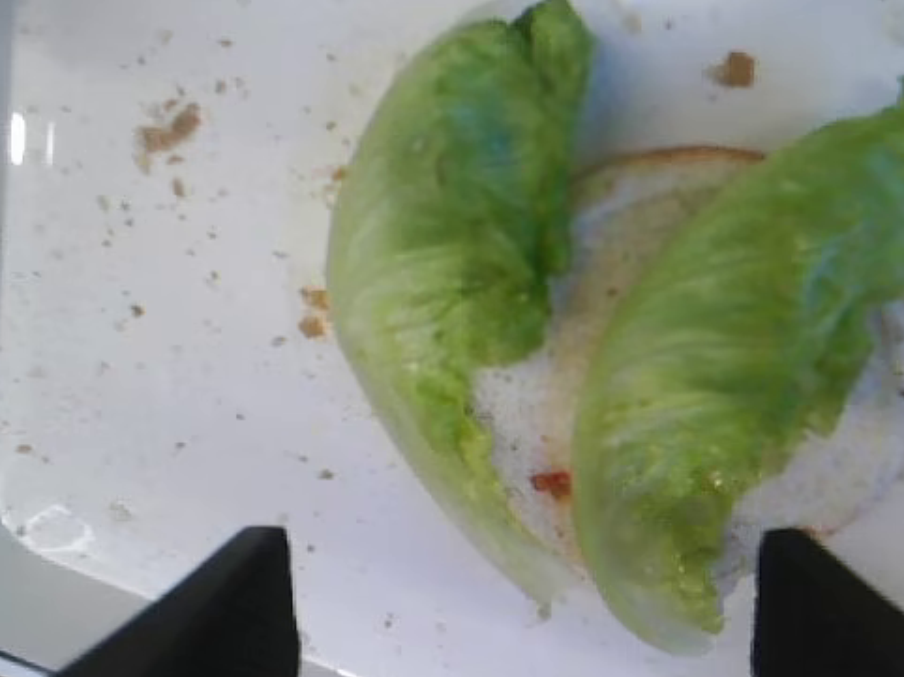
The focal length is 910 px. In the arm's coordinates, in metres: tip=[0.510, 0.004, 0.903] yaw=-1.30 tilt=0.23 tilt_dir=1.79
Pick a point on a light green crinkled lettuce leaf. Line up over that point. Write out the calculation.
Light green crinkled lettuce leaf: pixel (736, 351)
Going straight down, the gripper lands at: (590, 424)
Offset right in the image: about 0.025 m
Offset up in the image: about 0.019 m
Image right, in the arm's axes = (cos(yaw), sin(yaw)) = (cos(-1.30), sin(-1.30)) = (0.267, -0.964)
Image up, in the arm's axes = (-sin(yaw), cos(yaw)) = (0.964, 0.267)
Move = offset right * image right + offset up * image up = 0.025 * (0.267, -0.964) + 0.019 * (0.964, 0.267) = (0.025, -0.019) m
New position = tip + move = (0.510, 0.004) + (0.025, -0.019) = (0.535, -0.015) m
Distance to move = sqrt(0.025^2 + (-0.019)^2) = 0.031 m
Lined up already (within 0.02 m)? 0.031 >= 0.02, so no
